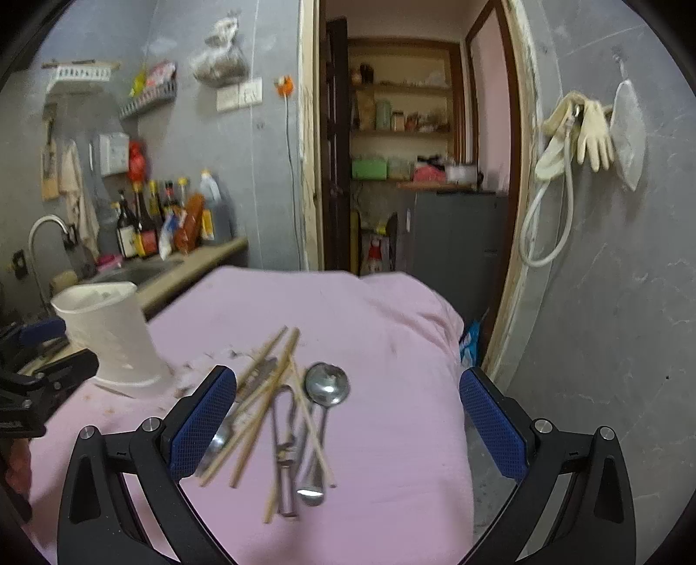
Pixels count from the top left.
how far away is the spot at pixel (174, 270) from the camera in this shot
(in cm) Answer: 61.8 cm
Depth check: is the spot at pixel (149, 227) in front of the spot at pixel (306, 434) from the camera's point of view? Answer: No
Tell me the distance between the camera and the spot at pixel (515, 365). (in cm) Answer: 91.0 cm
